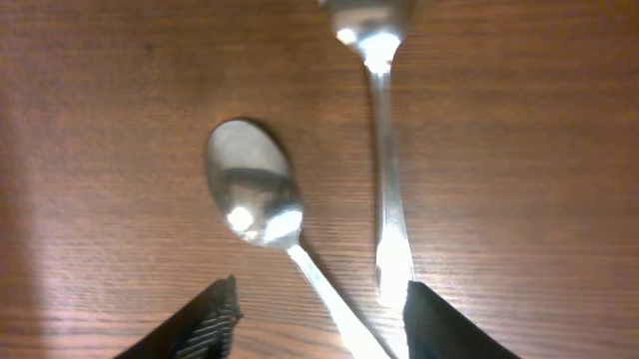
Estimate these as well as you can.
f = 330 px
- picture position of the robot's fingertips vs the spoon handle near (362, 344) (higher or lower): higher
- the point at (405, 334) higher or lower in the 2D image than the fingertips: lower
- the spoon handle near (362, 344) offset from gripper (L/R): right by 3cm
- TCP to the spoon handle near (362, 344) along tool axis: 6cm
